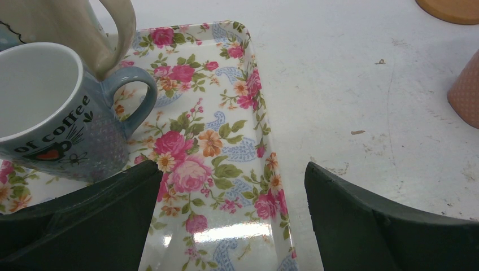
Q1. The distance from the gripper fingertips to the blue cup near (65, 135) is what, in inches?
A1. 3.6 in

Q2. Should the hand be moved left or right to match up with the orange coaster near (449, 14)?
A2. right

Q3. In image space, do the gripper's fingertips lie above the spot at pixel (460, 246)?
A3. yes

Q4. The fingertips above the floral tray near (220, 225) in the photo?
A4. yes

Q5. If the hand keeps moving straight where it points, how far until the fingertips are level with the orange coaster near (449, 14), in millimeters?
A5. 202 mm

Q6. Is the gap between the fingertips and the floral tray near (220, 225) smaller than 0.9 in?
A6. no

